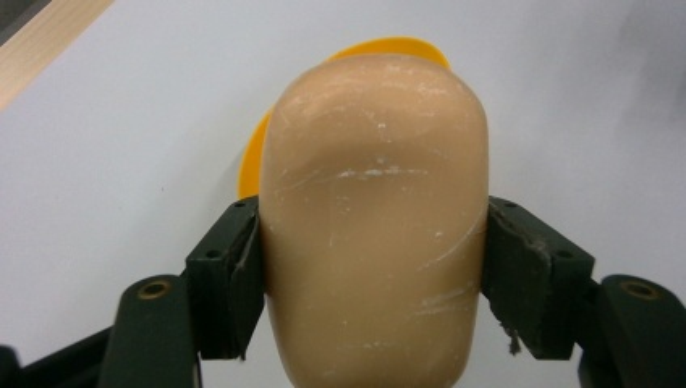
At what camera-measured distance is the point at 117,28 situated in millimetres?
290

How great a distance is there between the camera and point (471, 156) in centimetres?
8.0

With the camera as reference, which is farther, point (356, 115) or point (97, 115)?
point (97, 115)

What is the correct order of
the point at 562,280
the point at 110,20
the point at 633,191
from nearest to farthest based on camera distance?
the point at 562,280, the point at 633,191, the point at 110,20

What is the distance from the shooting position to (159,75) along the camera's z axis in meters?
0.267

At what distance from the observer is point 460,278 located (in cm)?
8.3

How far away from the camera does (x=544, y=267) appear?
0.070 metres

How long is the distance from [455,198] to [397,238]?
16 mm

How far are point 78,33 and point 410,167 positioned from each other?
0.375 metres

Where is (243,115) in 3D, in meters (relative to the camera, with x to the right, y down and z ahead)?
(-0.070, -0.055, 0.246)

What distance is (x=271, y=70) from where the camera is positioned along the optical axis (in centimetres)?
25.8

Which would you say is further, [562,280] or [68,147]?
[68,147]

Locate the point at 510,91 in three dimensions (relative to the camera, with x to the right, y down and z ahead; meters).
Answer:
(0.112, -0.069, 0.235)

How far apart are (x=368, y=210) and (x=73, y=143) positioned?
0.268 m

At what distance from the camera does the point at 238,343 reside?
0.072m

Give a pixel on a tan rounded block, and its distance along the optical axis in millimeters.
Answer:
(376, 219), 76 millimeters

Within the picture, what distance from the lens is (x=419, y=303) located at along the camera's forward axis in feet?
0.258

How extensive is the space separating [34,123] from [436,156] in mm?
314
